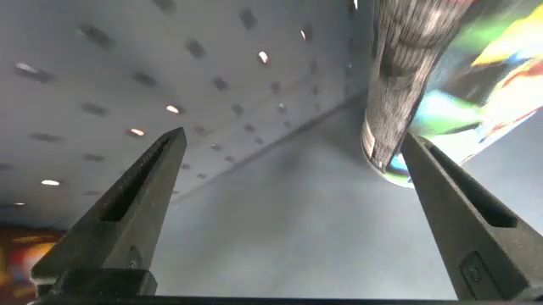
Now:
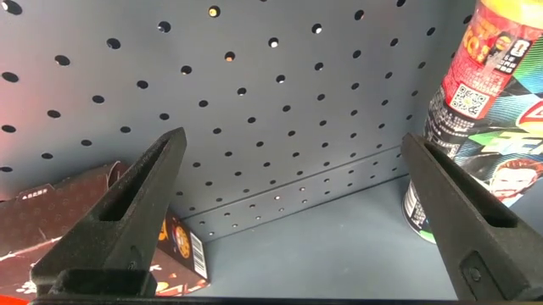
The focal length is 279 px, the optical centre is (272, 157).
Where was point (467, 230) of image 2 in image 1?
on the gripper
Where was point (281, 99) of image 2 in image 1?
[74, 21]
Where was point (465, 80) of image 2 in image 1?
out of view
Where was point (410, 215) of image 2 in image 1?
[370, 156]
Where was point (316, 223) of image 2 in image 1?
[253, 182]
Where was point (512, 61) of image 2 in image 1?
out of view
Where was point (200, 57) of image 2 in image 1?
out of view
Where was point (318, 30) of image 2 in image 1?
out of view
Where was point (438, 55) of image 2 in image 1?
out of view
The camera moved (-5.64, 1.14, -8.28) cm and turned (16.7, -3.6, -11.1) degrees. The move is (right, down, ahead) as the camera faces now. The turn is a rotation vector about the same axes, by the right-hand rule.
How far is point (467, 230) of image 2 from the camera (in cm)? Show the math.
In image 1: it moves with the camera, so can't triangulate
Estimated depth ≈ 8.5 cm
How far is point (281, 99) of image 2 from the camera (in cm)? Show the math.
In image 1: (74, 21)
Lens distortion: small
With the camera's turn undone = (74, 21) rotated by (-16.7, 3.6, 11.1) degrees = (136, 86)
Parallax in x = 136 − 281 = -145 px
Pixels from centre = 136 − 272 = -136 px
Depth = (focal length × move right − pixels from centre × move ahead) ÷ parallax = (279 × (-5.64) − (-136) × (-8.28)) ÷ (-145) = (-1573.56 − 1126.08) ÷ (-145) = -2699.64 ÷ (-145) = 18.6 cm
